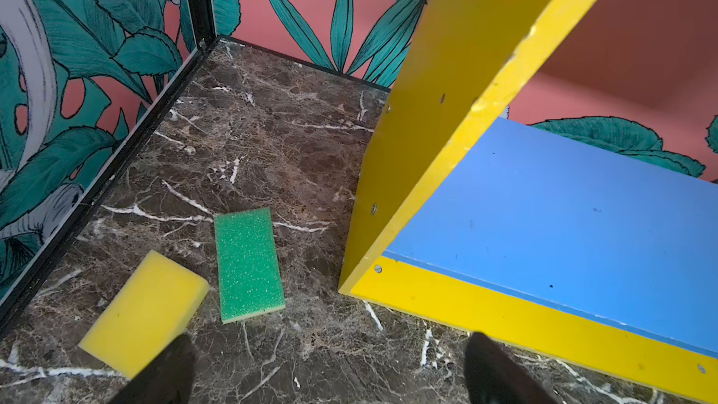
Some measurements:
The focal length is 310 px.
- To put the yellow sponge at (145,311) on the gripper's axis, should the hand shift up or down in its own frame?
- down
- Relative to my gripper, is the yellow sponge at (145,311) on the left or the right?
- left
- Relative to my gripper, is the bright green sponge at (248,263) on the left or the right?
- left
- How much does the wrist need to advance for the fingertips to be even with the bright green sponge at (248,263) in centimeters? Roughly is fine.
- 22 cm
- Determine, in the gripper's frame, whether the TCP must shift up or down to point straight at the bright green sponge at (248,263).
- down
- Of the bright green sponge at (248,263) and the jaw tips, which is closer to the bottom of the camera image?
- the jaw tips
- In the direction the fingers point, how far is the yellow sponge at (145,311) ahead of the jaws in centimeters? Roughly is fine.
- 16 cm
